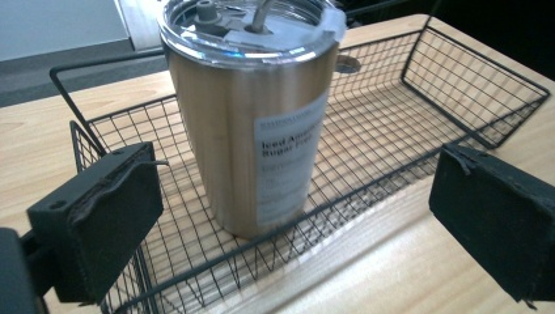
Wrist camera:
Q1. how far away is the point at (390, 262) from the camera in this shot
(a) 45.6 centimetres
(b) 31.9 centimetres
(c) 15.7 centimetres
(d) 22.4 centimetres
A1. d

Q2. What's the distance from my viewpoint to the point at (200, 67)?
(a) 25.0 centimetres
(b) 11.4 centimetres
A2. b

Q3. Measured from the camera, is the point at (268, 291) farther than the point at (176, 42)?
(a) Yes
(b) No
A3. a

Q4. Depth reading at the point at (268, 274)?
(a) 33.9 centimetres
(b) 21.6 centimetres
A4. b

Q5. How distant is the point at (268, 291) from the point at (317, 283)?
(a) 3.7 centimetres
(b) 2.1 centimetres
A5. a

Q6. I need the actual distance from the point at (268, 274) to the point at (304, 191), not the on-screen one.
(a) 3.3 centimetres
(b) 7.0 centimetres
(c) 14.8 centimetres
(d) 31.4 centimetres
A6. b

